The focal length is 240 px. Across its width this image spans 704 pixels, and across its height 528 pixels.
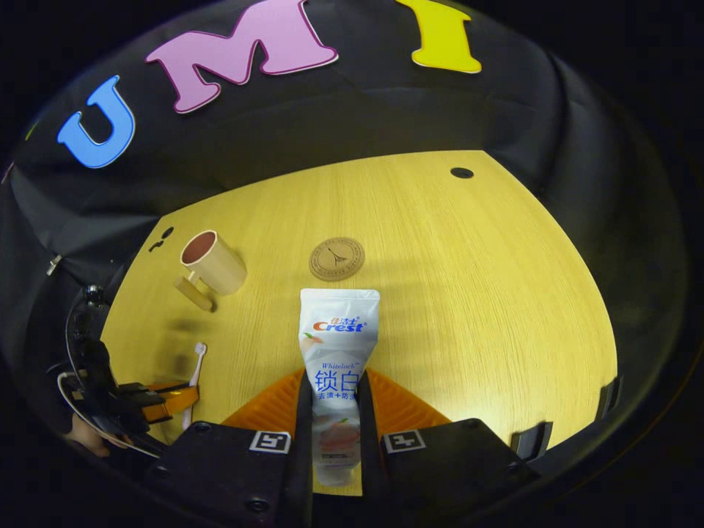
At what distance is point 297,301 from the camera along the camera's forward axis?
1.140 ft

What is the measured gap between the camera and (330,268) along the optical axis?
37.8 centimetres

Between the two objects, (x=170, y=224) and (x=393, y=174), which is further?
(x=170, y=224)

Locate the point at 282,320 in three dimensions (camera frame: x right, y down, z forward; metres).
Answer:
(-0.101, 0.095, 0.328)

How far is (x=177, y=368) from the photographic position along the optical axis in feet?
0.936

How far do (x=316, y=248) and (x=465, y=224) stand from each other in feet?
0.896

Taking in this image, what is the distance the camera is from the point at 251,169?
558 mm

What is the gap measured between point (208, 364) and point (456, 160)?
74.6 cm

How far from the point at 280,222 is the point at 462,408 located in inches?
19.68

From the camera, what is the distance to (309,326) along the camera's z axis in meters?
0.127

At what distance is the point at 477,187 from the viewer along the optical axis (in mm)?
448

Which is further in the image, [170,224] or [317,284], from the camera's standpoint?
[170,224]

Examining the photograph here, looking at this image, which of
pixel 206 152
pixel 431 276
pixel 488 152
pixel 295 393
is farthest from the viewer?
pixel 488 152

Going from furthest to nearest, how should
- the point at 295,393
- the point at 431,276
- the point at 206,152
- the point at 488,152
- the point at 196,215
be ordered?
the point at 196,215 > the point at 488,152 > the point at 206,152 > the point at 431,276 > the point at 295,393

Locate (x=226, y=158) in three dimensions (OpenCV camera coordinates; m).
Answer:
(-0.319, -0.320, 0.495)

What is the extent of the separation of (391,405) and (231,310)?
347 millimetres

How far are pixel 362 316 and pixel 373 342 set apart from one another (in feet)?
0.058

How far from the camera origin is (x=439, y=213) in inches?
16.40

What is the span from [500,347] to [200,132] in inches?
29.13

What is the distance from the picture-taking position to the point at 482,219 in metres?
0.384

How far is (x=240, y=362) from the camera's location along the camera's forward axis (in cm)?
28.9

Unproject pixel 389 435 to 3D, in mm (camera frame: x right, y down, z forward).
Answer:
(15, 68, 62)
